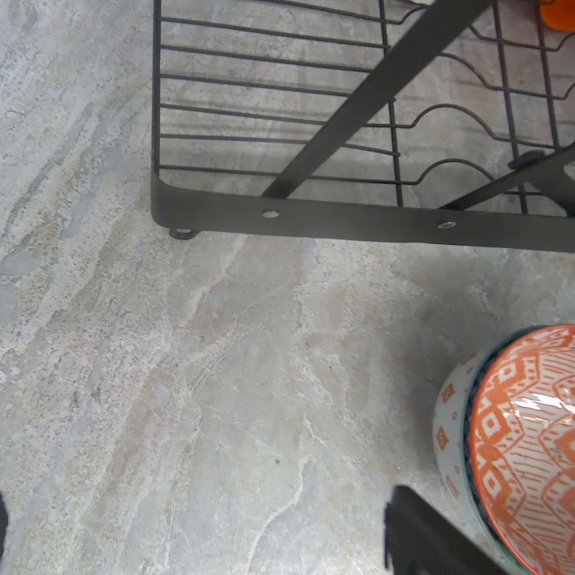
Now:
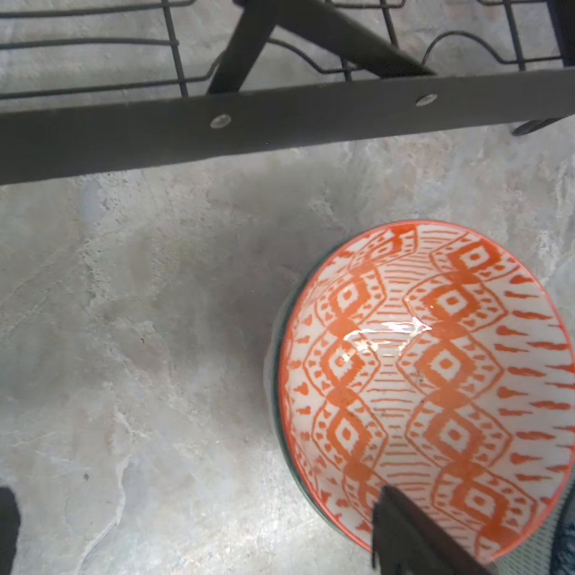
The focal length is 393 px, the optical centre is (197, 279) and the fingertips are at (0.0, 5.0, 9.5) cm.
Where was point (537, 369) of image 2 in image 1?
out of view
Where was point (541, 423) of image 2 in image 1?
out of view
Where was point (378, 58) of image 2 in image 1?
out of view
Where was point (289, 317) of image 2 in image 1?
[481, 377]
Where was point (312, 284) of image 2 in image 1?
[499, 357]
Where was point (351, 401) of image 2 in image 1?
[496, 458]
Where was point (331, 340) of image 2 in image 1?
[486, 405]
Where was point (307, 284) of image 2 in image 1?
[495, 356]
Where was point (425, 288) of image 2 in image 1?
out of view
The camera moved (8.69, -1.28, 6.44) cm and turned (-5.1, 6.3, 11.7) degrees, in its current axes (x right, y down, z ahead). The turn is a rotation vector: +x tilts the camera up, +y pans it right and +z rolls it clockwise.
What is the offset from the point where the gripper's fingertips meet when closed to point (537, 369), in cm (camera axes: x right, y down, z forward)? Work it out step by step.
In image 1: out of view, so can't triangulate
Estimated depth ≈ 15.6 cm
Right of the camera ≈ 13.6 cm
Down from the camera ≈ 3.3 cm
From the fingertips = (right, down, depth) - fingertips = (13.6, 3.3, 15.6) - (0.0, 5.0, 9.5) = (13.6, -1.7, 6.1) cm
If I closed now, would that point be between the fingertips? no
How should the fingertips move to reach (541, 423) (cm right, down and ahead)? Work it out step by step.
In image 1: out of view, so can't triangulate
Estimated depth ≈ 15.2 cm
Right of the camera ≈ 13.4 cm
Down from the camera ≈ 5.2 cm
From the fingertips = (right, down, depth) - fingertips = (13.4, 5.2, 15.2) - (0.0, 5.0, 9.5) = (13.4, 0.2, 5.7) cm
If I closed now, would that point be between the fingertips? no
